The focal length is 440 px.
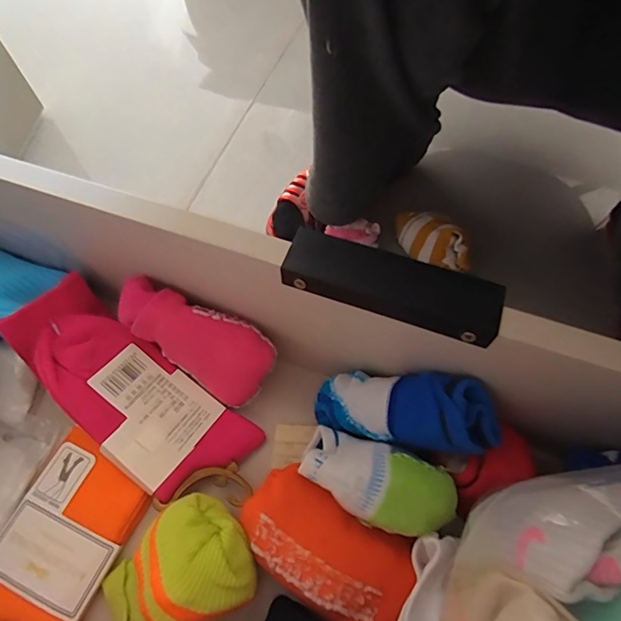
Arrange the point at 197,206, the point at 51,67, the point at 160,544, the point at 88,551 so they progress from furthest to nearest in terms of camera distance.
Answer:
the point at 51,67 > the point at 197,206 > the point at 88,551 > the point at 160,544

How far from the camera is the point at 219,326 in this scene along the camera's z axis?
1.048 feet

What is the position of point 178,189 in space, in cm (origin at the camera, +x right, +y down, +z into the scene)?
(-18.1, -16.7, 61.1)

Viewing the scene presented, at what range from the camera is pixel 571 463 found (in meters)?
0.302

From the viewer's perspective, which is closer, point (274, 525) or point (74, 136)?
point (274, 525)

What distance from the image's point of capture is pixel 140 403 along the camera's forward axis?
1.092 feet

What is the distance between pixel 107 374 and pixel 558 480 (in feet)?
0.986

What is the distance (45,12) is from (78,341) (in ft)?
2.356

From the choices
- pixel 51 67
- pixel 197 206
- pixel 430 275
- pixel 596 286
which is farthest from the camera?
pixel 51 67

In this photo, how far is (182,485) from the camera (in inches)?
12.71

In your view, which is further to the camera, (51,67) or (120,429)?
(51,67)

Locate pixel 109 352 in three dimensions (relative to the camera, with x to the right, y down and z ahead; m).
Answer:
(-0.153, 0.032, 0.338)

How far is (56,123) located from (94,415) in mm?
555

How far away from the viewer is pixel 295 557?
0.926 ft

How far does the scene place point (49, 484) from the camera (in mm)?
324

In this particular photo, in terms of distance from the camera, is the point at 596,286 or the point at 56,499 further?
the point at 596,286

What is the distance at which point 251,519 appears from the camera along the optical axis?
0.291 metres

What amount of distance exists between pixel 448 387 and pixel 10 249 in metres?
0.373

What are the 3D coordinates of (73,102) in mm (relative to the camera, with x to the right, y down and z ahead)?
(-372, -326, 696)

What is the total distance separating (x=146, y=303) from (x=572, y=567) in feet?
0.918

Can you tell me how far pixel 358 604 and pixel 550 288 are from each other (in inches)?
17.81

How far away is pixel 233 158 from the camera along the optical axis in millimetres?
634

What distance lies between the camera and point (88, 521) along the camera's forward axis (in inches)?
12.43
